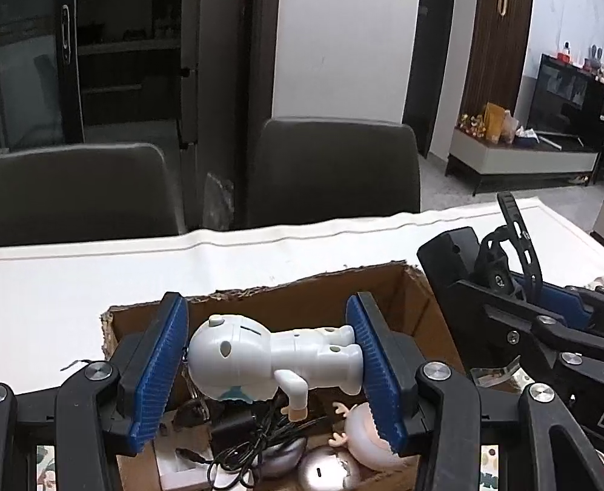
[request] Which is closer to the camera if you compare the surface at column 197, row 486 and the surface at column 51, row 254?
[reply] the surface at column 197, row 486
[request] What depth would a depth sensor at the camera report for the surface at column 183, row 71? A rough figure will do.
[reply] 133 centimeters
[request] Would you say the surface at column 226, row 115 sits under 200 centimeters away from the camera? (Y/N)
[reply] Y
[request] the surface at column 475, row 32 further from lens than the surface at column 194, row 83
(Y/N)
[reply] Y
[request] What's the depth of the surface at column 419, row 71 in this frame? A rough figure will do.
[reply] 289 centimeters
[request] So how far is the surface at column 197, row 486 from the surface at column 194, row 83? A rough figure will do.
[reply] 146 centimeters
